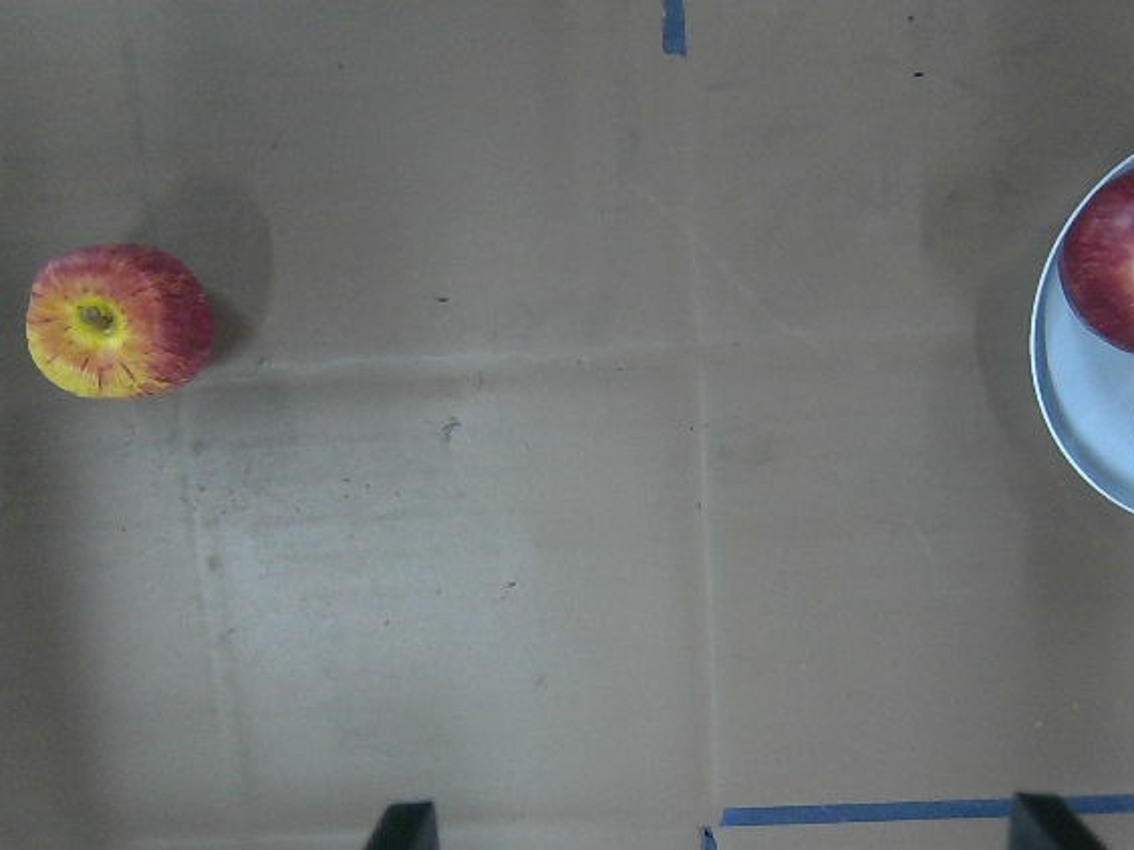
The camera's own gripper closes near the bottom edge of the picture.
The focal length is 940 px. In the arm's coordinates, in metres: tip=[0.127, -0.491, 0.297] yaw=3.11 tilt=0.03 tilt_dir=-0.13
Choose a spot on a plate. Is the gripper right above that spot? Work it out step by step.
Plate: at (1090, 383)
Going straight down, the gripper lands at: (693, 542)
Gap right in the image: about 0.182 m
Gap up in the image: about 0.074 m
Image right, in the arm's axes = (cos(yaw), sin(yaw)) = (cos(3.11), sin(3.11)) = (-1.000, 0.032)
Image up, in the arm's axes = (-sin(yaw), cos(yaw)) = (-0.032, -1.000)
Move = gap right * image right + gap up * image up = 0.182 * (-1.000, 0.032) + 0.074 * (-0.032, -1.000) = (-0.184, -0.068) m
New position = tip + move = (0.127, -0.491) + (-0.184, -0.068) = (-0.057, -0.559) m
Distance to move = sqrt((-0.184)^2 + (-0.068)^2) = 0.196 m
Lined up (within 0.02 m)? 0.196 >= 0.02, so no
